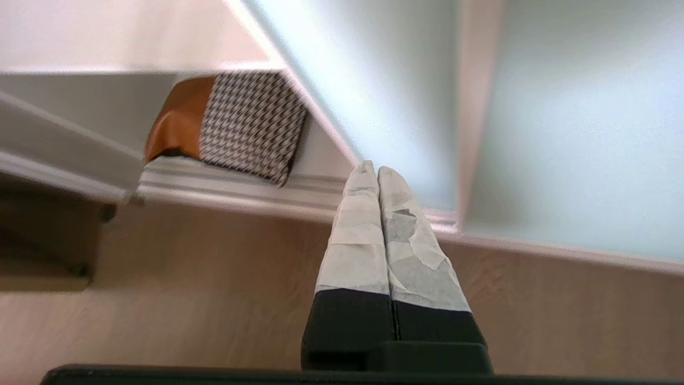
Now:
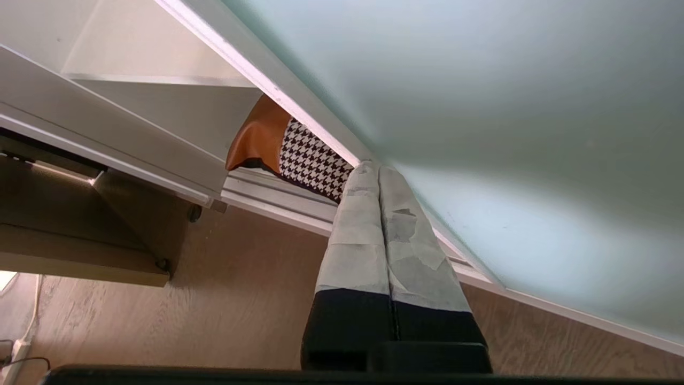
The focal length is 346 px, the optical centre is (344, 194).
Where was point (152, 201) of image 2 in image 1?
[52, 208]
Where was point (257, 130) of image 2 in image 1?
[175, 119]
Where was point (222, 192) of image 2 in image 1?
[140, 186]
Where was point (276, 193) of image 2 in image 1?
[198, 180]
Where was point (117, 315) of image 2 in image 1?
[24, 335]
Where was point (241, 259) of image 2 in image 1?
[169, 249]
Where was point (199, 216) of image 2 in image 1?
[114, 215]
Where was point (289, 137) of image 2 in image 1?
[208, 123]
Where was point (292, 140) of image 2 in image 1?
[211, 125]
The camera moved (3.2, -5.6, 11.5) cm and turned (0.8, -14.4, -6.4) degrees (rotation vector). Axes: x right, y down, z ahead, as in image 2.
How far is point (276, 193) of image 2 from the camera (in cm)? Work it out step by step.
In image 1: (198, 180)
Lens distortion: small
With the camera's turn undone = (198, 180) rotated by (-0.8, 14.4, 6.4) degrees = (294, 175)
Shift in x = 294 - 276 = 18 px
Pixels from centre = 294 - 344 = -50 px
Depth = (focal length * move right - pixels from centre * move ahead) / shift = (346 * 3.2 - (-50) * 11.5) / 18 = (1107.2 - (-575)) / 18 = 1682.2 / 18 = 93.5 cm
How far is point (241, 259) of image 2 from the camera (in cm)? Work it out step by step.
In image 1: (169, 249)
Lens distortion: small
With the camera's turn undone = (169, 249) rotated by (-0.8, 14.4, 6.4) degrees = (263, 235)
Shift in y = 235 - 259 = -24 px
Pixels from centre = 235 - 194 = 41 px
Depth = (focal length * move down - pixels from centre * move ahead) / shift = (346 * (-5.6) - 41 * 11.5) / (-24) = (-1937.6 - 471.5) / (-24) = -2409.1 / (-24) = 100.4 cm
